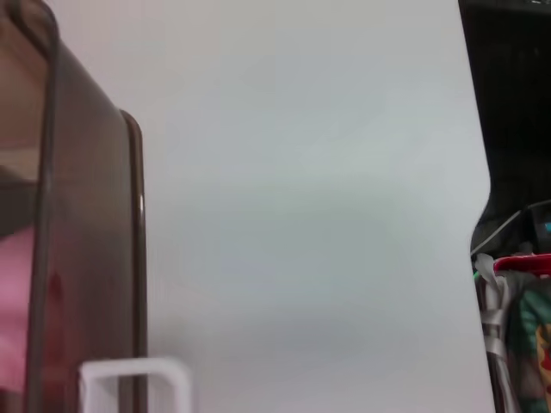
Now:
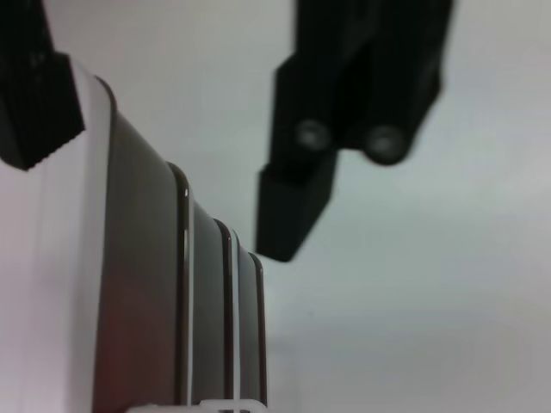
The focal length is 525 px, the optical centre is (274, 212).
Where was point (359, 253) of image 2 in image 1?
[216, 220]
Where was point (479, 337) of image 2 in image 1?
[329, 294]
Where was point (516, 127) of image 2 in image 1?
[361, 91]
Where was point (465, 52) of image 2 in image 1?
[313, 17]
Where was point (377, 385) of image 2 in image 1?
[235, 347]
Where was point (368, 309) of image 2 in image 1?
[225, 275]
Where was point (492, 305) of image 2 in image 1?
[341, 263]
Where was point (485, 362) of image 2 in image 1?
[335, 318]
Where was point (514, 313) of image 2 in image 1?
[361, 269]
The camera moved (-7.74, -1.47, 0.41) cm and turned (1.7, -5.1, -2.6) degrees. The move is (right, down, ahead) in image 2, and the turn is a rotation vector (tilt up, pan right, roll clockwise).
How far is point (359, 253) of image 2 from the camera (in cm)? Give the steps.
Match in image 1: (216, 220)
Lens distortion: small
With the camera's turn undone = (216, 220) rotated by (-1.7, 5.1, 2.6) degrees = (262, 234)
Shift in x = 262 - 359 = -97 px
Pixels from centre = 262 - 274 = -12 px
Depth = (focal length · move right - pixels from centre · move ahead) / shift = (525 · (-7.74) - (-12) · 0.41) / (-97) = (-4063.5 - (-4.92)) / (-97) = -4058.58 / (-97) = 41.8 cm
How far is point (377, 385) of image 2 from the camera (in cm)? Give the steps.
Match in image 1: (235, 347)
Lens distortion: small
With the camera's turn undone = (235, 347) rotated by (-1.7, 5.1, 2.6) degrees = (275, 362)
Shift in x = 275 - 377 = -102 px
Pixels from centre = 275 - 274 = 1 px
Depth = (focal length · move right - pixels from centre · move ahead) / shift = (525 · (-7.74) - 1 · 0.41) / (-102) = (-4063.5 - 0.41) / (-102) = -4063.91 / (-102) = 39.8 cm
